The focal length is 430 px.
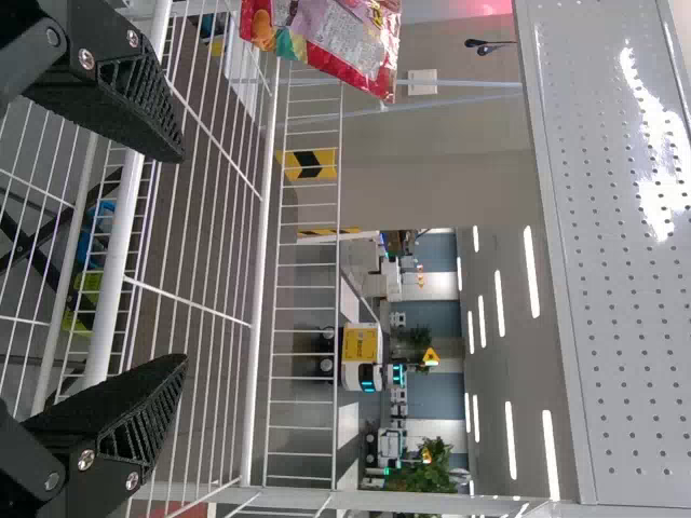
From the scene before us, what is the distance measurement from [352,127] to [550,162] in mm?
1326

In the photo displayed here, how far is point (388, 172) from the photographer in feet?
5.647

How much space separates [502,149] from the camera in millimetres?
1616

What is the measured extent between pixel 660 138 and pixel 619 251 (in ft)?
0.511

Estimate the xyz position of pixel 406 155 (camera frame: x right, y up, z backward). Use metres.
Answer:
(0.223, 0.401, -1.695)

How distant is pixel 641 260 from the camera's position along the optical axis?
18.45 inches

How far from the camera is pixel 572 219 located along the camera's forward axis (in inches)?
19.39

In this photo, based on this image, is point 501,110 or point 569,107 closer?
point 569,107

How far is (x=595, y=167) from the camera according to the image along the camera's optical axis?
1.665 ft

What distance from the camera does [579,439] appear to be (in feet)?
1.402

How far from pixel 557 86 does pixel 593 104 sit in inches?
1.92

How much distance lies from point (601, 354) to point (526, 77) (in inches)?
14.06

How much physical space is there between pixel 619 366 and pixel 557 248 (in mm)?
139

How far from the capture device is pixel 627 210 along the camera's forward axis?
0.487 metres

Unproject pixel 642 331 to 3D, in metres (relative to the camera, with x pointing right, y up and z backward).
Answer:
(0.312, -0.081, -0.449)

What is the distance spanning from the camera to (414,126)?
1.707 metres

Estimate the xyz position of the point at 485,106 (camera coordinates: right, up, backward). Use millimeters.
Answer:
(533, 595, -1674)

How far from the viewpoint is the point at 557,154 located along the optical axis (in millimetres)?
518

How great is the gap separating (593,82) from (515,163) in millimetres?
1161
